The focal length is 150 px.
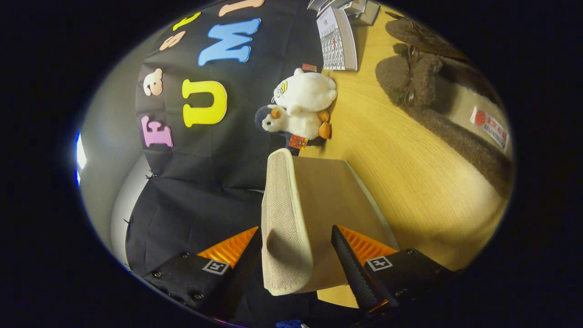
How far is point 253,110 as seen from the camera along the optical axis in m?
0.703

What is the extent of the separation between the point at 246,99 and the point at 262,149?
1.153 ft

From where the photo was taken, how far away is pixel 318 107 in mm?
382

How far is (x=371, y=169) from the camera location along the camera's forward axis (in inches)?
9.76

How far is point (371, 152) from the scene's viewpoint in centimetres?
24.8

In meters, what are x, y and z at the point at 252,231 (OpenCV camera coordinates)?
(-0.042, 0.068, 0.129)

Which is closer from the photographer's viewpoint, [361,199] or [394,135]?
[394,135]

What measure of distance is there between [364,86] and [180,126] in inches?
39.15

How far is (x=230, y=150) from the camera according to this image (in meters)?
0.862

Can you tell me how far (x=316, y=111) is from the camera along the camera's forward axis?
0.407 m

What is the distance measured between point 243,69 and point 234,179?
0.830 metres

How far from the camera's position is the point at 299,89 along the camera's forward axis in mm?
352

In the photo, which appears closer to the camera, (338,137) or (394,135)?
(394,135)

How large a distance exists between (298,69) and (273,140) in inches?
19.88

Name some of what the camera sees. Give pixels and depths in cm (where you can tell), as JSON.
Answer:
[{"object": "pale wooden table", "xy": [410, 191], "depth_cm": 15.7}, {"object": "tan fabric storage box", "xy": [332, 196]}, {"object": "brown fleecy slippers", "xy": [410, 77]}, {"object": "white label", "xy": [489, 125]}, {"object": "white desk calendar card", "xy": [337, 38]}]

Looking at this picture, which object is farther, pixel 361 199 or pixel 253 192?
pixel 253 192

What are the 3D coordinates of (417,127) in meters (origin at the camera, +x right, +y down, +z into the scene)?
(0.164, -0.065, 0.142)

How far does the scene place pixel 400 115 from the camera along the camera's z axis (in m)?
0.173
